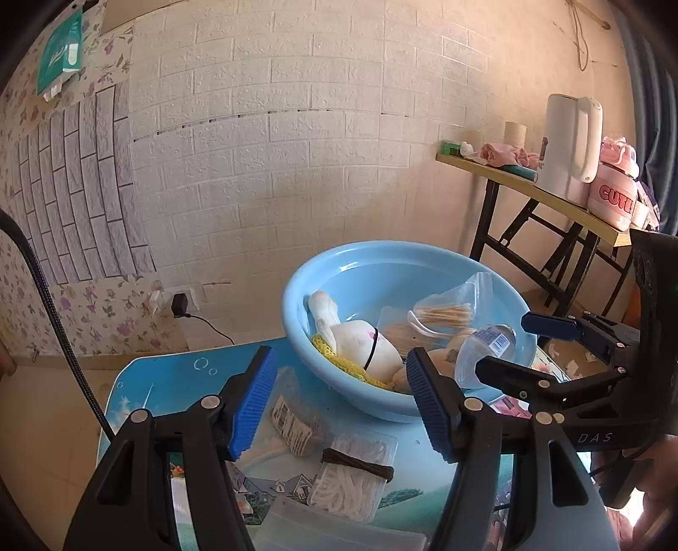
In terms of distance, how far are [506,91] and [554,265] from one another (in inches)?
25.22

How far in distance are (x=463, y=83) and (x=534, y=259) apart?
975mm

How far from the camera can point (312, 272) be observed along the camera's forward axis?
0.278 m

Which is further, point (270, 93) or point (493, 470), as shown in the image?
point (270, 93)

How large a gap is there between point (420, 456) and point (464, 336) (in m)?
0.117

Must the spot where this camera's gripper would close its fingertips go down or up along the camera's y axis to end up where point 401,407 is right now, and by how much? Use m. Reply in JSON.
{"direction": "down", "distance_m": 0.039}

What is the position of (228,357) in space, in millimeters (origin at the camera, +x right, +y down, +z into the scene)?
(-136, 89, 286)

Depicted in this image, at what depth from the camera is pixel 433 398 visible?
80mm

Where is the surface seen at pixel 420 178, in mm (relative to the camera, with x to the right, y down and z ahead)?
(241, -319, 720)

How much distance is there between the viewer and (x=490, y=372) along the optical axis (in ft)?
0.426

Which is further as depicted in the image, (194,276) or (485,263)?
(485,263)

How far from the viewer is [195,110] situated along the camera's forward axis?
458 mm

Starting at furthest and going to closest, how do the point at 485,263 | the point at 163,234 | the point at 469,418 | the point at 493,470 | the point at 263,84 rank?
the point at 485,263 > the point at 163,234 > the point at 263,84 > the point at 469,418 > the point at 493,470

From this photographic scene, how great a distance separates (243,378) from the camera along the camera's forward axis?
0.282 ft

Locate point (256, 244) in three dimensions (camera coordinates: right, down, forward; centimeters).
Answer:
(-24.0, -11.0, 70.4)

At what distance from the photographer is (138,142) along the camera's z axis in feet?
1.455

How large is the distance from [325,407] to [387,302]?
0.170m

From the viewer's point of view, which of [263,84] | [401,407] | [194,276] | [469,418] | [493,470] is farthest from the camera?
[194,276]

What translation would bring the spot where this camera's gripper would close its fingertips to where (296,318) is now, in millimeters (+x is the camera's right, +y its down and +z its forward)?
(-36, -6, 78)

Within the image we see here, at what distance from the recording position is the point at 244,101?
1.591ft

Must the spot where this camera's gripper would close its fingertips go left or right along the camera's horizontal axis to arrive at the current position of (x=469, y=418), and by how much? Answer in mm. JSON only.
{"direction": "right", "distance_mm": 41}

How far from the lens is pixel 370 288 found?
0.342 meters

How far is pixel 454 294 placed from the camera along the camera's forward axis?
0.271 meters

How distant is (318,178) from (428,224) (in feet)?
1.307

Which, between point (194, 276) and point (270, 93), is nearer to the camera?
point (270, 93)

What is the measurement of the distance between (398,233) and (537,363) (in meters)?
0.610

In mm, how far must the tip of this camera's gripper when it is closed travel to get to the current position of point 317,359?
46
